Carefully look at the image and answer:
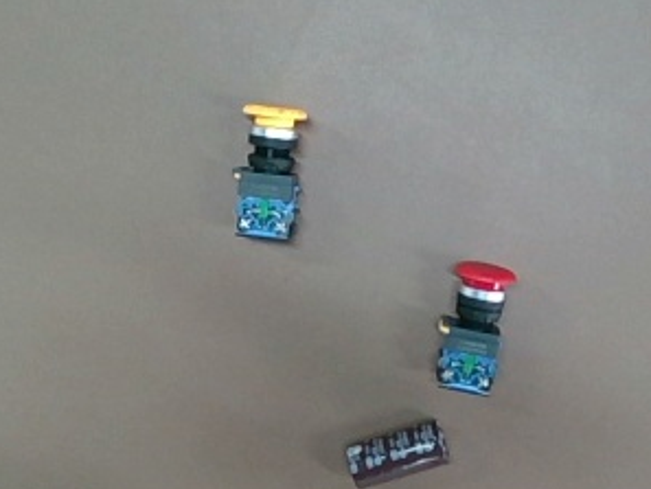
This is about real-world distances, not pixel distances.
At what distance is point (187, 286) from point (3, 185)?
0.444 ft

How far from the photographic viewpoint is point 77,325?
567mm

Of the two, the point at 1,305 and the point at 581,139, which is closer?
the point at 581,139

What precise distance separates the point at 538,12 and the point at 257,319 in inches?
10.13

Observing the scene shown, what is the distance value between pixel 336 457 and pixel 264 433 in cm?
5.0

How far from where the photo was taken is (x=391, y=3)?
0.524 m

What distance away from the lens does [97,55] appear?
54.9 cm

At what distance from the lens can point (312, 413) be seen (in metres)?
0.553

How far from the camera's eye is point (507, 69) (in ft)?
1.704

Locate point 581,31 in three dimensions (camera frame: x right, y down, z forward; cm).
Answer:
(15.5, -12.7, 51.2)

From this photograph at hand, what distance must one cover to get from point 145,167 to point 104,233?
0.168ft

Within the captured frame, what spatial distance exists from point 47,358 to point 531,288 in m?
0.321

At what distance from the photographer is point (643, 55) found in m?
0.509

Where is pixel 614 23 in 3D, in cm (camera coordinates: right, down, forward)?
(17.4, -13.2, 50.9)

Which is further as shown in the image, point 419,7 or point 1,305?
point 1,305

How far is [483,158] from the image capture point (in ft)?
1.724

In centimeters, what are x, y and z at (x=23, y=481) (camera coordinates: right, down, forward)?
(-20.7, 16.3, 58.2)

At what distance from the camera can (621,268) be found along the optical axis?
1.709 ft

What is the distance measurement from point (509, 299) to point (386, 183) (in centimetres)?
10.7

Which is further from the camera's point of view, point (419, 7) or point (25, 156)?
point (25, 156)

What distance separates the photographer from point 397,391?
545 mm
